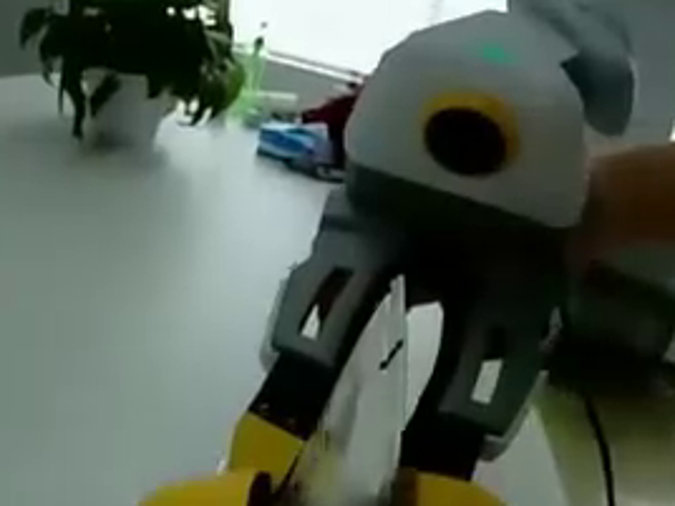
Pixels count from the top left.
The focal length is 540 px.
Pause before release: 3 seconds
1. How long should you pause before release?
You should pause for 3 seconds before release.
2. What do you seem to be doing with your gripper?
Holding a thin, whitish object
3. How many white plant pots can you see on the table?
One
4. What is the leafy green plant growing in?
A white pot
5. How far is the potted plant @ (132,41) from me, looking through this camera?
28.4 inches
